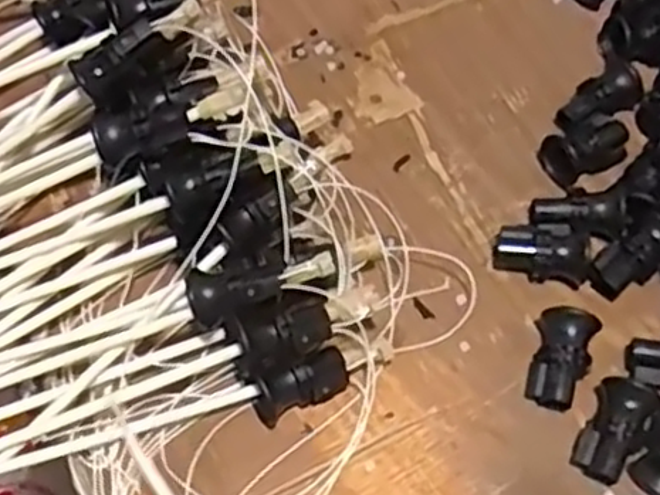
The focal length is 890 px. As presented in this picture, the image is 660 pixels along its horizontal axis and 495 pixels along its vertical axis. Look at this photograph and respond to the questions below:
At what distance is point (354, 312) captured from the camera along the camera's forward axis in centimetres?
42.9

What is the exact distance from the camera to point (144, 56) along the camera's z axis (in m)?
0.43

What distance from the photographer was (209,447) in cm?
43.1

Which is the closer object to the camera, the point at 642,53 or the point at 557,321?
the point at 557,321

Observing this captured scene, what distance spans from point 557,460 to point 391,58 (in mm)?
257

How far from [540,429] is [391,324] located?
0.09 metres

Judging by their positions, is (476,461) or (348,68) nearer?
(476,461)

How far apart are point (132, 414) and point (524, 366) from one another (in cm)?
19.6

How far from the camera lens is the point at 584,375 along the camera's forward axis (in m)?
0.45

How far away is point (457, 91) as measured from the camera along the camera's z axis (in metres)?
0.54

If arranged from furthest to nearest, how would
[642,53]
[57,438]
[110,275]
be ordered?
[642,53] → [110,275] → [57,438]

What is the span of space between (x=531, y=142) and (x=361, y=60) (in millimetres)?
115

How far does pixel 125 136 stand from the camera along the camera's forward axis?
0.42 meters

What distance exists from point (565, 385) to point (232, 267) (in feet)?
0.56

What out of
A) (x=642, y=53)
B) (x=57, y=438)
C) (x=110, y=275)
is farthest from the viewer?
(x=642, y=53)

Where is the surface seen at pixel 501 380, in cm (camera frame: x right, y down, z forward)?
(8.7, 6.7, 45.3)

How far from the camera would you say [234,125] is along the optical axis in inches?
16.92

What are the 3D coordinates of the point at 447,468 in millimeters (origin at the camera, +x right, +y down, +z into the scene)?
(57, 106, 431)

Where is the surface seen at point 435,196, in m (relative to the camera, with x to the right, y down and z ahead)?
(0.059, -0.029, 0.504)

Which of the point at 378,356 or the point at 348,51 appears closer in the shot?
the point at 378,356

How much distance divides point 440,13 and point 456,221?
15.3cm

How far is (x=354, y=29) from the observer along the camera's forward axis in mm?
559

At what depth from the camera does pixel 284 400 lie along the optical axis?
1.401ft
